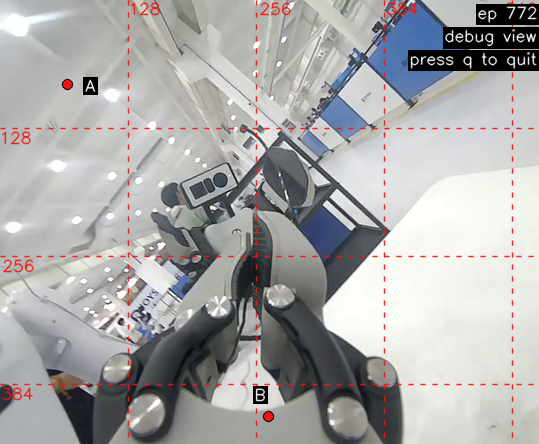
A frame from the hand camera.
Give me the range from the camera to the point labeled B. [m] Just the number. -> 0.06
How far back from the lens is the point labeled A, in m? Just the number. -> 3.22
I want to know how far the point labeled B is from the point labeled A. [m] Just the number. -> 4.51
